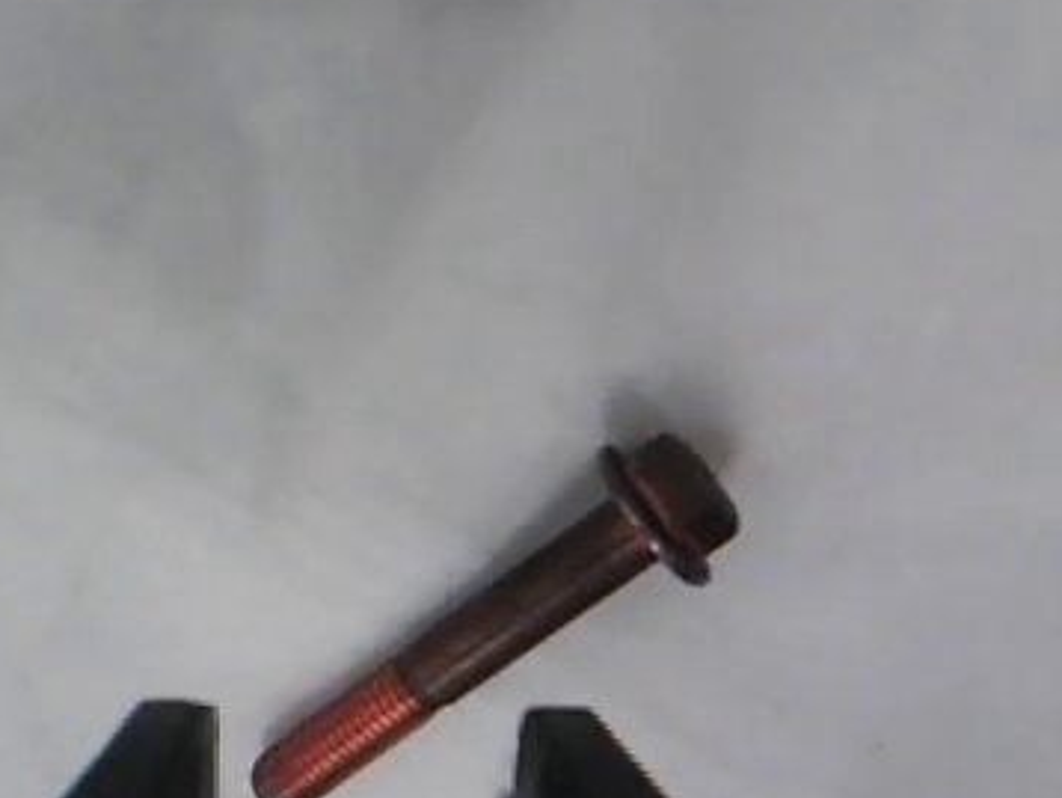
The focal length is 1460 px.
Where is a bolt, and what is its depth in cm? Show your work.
Location: (505, 624)
Opposite edges: (307, 712), (717, 479)
Apparent size = √((717 - 307)² + (712 - 479)²) = 472 px
Real size ≈ 6.3 cm
Distance = focal length · real size / apparent size = 1460 · 6.3 / 472 = 19.5 cm
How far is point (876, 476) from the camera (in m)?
0.18
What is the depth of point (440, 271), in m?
0.18
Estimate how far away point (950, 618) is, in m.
0.19
